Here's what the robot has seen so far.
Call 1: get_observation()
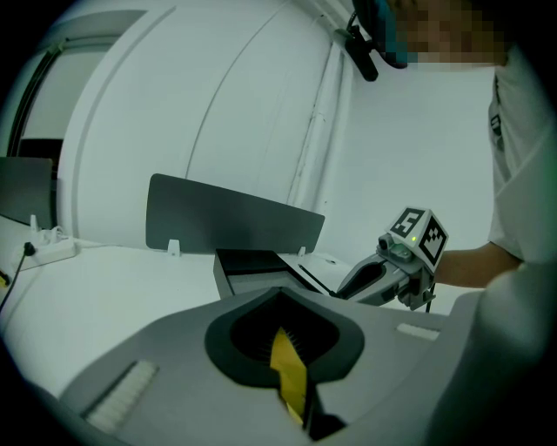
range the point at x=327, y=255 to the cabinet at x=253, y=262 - 66 centimeters
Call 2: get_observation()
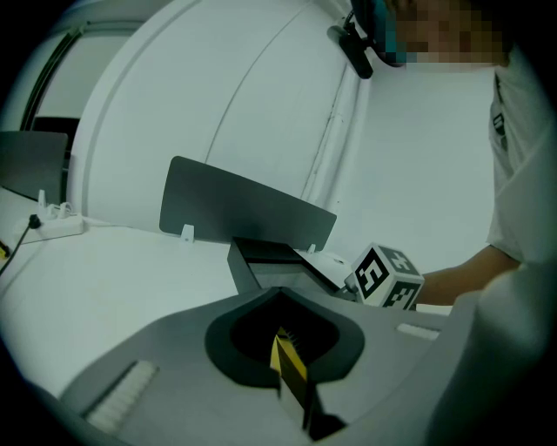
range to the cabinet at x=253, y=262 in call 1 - 35 centimeters
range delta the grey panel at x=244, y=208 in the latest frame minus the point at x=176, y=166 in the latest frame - 15 centimeters
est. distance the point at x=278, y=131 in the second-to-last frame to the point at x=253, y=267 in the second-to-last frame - 63 centimeters
